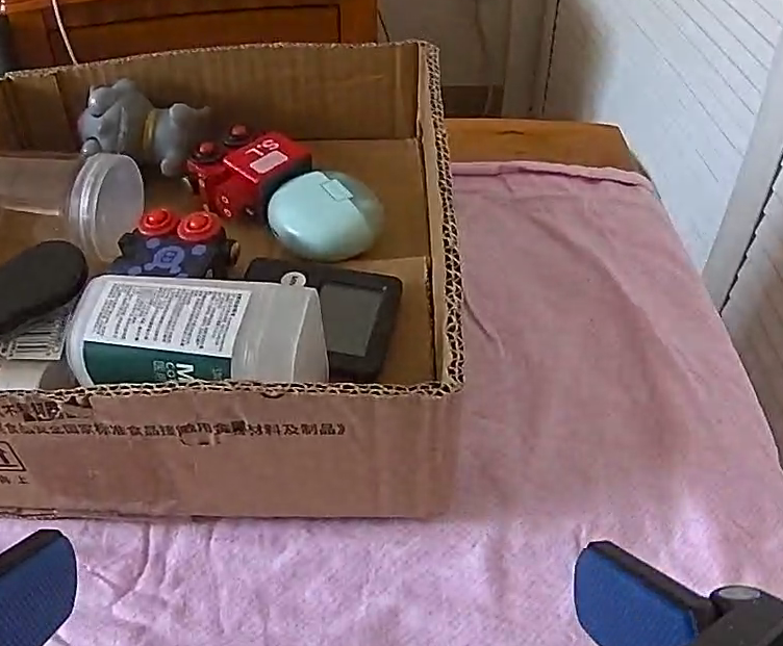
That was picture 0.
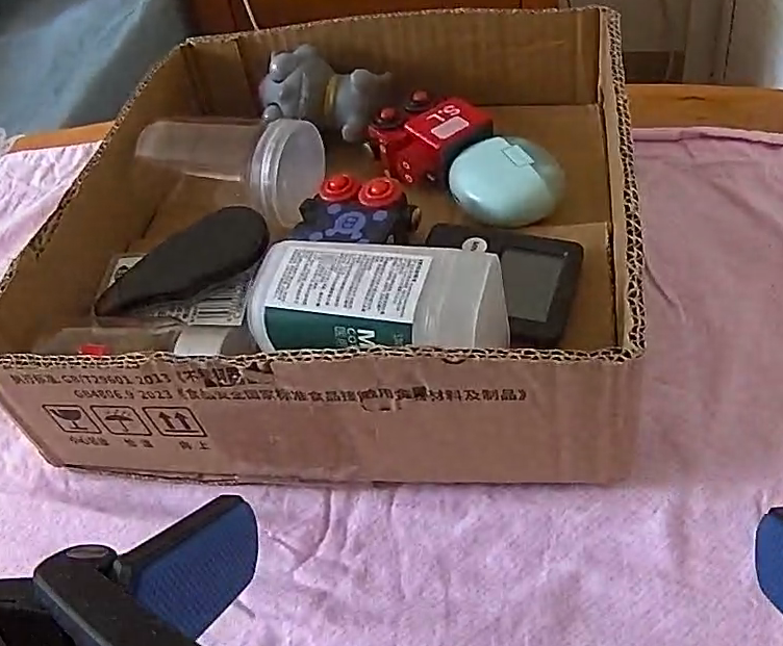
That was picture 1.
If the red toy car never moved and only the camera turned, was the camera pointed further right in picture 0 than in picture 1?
yes
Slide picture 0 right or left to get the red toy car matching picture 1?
right
